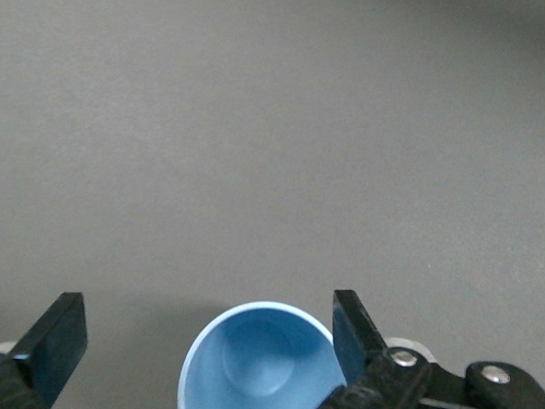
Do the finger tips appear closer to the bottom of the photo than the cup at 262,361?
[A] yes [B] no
[B] no
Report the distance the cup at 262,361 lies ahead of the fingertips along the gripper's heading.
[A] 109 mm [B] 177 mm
[A] 109 mm
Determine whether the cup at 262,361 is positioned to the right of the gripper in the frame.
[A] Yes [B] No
[A] Yes
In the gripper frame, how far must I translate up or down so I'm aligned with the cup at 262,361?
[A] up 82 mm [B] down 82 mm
[B] down 82 mm
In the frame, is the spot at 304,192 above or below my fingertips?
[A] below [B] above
[B] above
